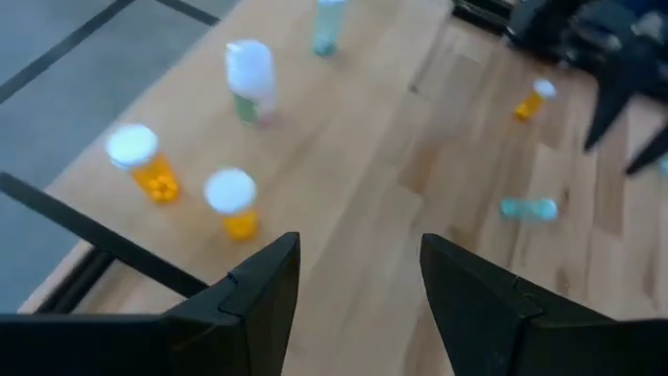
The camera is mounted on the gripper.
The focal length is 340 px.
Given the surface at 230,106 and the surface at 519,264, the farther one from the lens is the surface at 519,264.
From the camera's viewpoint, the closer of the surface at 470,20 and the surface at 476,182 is the surface at 476,182.
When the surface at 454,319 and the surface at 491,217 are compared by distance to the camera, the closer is the surface at 454,319.
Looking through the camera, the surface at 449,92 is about fifty-three centimetres away.
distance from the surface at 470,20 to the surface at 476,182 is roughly thirty-four centimetres
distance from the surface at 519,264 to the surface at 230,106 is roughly thirty-eight centimetres
